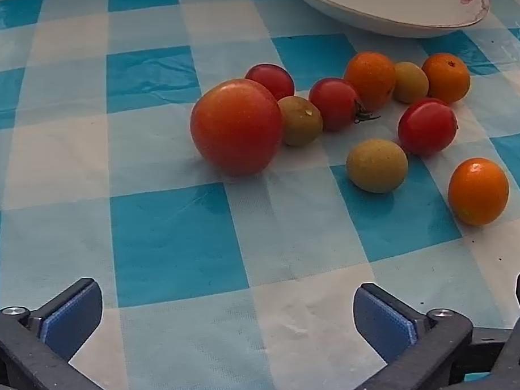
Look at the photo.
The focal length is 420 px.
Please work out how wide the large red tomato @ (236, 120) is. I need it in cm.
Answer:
About 4.2 centimeters
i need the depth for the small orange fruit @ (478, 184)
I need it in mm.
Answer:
About 177 millimeters
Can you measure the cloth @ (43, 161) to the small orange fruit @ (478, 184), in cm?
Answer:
About 21.8 centimeters
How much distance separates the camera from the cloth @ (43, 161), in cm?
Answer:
About 20.7 centimeters
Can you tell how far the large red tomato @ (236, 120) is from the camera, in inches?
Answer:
About 7.1 inches
